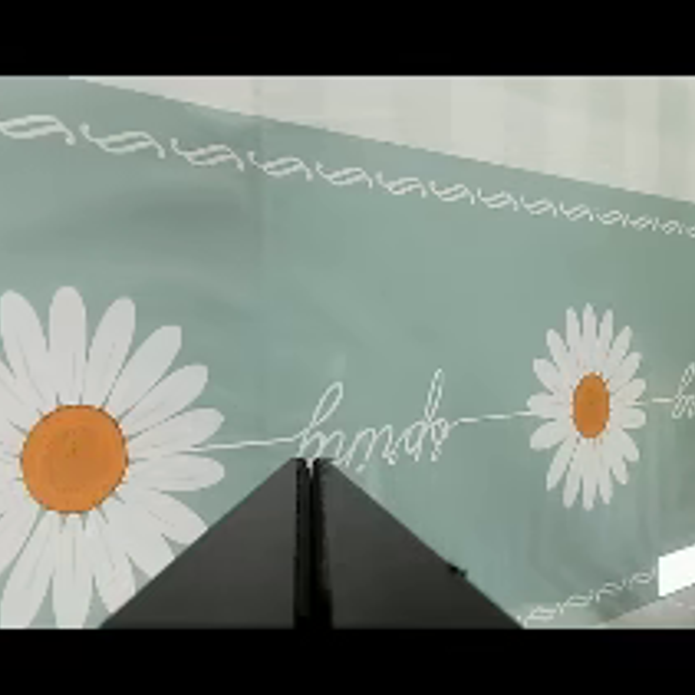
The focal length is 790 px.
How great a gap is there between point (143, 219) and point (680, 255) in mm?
385

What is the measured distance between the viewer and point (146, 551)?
289 millimetres

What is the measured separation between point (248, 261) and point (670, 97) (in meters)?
0.35

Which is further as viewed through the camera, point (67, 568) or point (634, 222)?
point (634, 222)

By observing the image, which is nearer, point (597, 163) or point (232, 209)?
point (232, 209)

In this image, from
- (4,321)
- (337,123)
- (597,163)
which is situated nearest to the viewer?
(4,321)

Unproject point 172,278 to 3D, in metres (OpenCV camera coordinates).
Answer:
(-0.066, -0.026, 0.297)

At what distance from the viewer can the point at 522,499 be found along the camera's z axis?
1.409 ft

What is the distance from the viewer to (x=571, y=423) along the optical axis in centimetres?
45.8

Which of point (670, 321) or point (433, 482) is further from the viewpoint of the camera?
point (670, 321)

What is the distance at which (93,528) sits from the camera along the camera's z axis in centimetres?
27.6

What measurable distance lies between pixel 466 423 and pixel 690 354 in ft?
0.74

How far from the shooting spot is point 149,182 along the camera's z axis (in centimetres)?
29.2

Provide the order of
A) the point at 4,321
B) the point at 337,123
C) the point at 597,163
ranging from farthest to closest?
1. the point at 597,163
2. the point at 337,123
3. the point at 4,321

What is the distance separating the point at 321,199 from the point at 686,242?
1.018ft

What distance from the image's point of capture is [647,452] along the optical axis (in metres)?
0.51

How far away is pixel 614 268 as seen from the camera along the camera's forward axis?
0.49 metres

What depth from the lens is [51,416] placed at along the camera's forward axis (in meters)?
0.27

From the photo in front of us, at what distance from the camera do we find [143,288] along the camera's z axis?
290 millimetres

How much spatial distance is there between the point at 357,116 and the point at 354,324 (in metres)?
0.09

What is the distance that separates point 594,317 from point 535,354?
0.06 meters

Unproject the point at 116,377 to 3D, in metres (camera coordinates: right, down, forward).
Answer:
(-0.083, 0.011, 0.282)

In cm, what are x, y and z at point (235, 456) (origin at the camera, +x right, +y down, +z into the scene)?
(-4.5, 4.3, 31.4)
